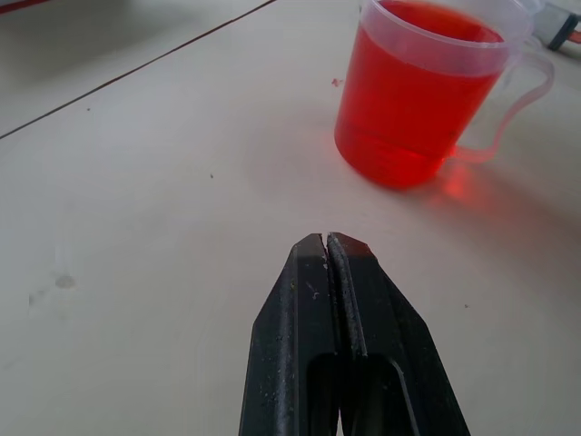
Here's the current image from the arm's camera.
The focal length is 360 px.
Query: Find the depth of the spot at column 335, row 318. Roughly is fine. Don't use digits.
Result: three inches
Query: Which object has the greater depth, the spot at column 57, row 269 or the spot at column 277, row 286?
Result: the spot at column 57, row 269
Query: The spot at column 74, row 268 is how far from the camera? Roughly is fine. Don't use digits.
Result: seven inches
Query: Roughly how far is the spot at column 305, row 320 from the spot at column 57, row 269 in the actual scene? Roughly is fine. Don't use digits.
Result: seven inches
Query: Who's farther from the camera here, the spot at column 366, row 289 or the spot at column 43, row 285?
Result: the spot at column 43, row 285
